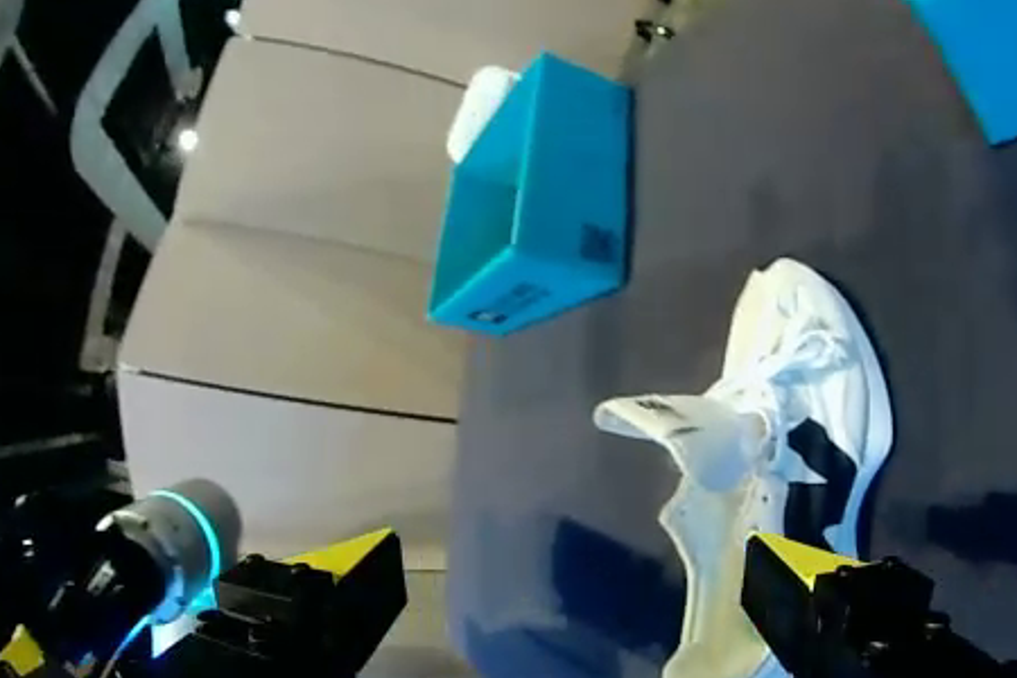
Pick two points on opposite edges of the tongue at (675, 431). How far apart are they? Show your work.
True span ~ 7.9 cm
Edge pixels: (602, 403), (750, 460)
Apparent span = sqrt((750 - 602)**2 + (460 - 403)**2) = 159 px
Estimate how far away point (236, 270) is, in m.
1.457
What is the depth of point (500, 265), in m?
0.507
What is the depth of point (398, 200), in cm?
180.8
